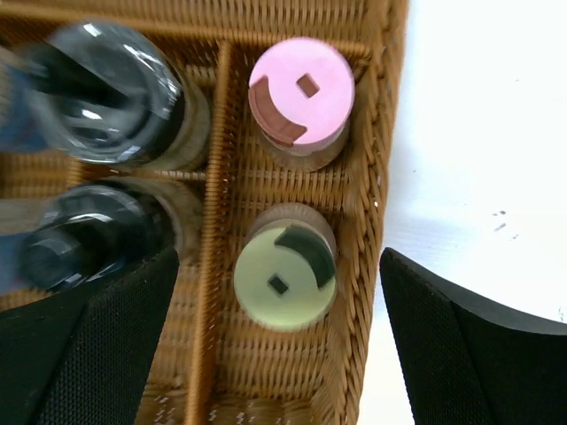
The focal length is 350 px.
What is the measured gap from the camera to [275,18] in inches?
10.14

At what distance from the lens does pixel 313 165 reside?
0.233m

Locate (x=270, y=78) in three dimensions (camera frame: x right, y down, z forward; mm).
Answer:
(-9, -58, 152)

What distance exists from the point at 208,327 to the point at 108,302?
0.488 feet

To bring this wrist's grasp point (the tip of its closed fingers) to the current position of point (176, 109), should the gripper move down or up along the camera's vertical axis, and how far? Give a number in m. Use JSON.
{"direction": "up", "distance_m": 0.065}

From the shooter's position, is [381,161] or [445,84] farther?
[445,84]

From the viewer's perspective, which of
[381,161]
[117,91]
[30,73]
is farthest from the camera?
[381,161]

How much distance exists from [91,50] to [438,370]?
0.172 m

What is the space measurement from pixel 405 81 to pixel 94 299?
0.255 metres

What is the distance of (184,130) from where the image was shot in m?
0.175

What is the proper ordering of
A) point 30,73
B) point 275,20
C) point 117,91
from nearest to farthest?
point 30,73
point 117,91
point 275,20

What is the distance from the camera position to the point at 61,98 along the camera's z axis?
14.7cm

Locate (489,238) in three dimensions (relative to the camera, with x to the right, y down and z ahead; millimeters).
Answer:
(157, 23, 274)

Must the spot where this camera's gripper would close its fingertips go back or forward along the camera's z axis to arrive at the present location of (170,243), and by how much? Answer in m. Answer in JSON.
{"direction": "forward", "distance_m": 0.024}

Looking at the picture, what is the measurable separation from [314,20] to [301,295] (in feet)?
0.669

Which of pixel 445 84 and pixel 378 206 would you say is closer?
pixel 378 206

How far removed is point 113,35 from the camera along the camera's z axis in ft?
0.476

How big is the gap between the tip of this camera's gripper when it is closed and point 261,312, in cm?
3.0

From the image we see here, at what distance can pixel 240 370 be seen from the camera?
271 mm

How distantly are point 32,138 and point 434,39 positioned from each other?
28.2 cm

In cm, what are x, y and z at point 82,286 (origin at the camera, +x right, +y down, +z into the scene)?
(-6.0, 2.2, 9.9)

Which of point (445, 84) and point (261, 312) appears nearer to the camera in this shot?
point (261, 312)

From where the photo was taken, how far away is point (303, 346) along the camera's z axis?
27.1 cm

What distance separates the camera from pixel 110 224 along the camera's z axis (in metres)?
0.147

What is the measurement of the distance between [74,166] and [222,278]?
4.93 inches

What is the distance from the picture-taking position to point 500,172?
0.270 meters

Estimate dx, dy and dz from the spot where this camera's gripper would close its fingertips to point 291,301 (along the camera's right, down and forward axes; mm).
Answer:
(6, 22, 8)
